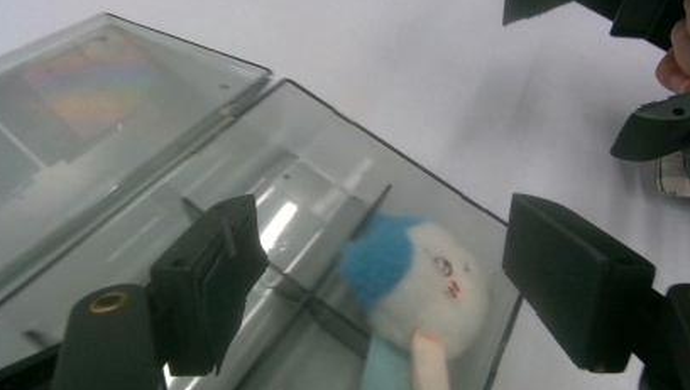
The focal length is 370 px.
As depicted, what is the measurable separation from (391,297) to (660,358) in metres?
0.067

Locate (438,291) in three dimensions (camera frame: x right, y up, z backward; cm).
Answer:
(3.0, -3.1, -11.7)

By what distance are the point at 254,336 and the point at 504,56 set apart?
0.262m

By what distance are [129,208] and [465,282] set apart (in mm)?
138

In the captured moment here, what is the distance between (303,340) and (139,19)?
20.1cm

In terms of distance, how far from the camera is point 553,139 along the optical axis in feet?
0.791

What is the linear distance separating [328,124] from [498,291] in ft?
0.398

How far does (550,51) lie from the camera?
11.65 inches

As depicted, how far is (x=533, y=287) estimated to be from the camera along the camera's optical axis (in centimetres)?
8.7

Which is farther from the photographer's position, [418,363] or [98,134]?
[98,134]

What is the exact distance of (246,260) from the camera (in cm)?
8.7

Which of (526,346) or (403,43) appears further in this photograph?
(403,43)

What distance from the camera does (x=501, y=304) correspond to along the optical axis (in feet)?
0.561

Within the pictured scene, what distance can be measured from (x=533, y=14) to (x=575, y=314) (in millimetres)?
168

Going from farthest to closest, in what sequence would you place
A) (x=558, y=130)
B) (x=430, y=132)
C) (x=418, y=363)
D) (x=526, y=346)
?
(x=558, y=130) → (x=430, y=132) → (x=526, y=346) → (x=418, y=363)

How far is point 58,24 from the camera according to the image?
0.195m

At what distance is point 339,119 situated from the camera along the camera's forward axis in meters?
0.206

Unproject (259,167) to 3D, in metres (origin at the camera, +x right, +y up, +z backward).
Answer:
(-0.041, 0.013, -0.178)

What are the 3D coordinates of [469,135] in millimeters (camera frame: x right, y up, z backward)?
(76, 36, -223)

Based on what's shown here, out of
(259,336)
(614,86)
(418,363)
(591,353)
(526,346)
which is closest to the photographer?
(591,353)

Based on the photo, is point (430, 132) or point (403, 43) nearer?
point (430, 132)

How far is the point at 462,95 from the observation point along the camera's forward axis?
0.793 feet

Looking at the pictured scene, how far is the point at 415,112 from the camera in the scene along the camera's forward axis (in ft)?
0.730
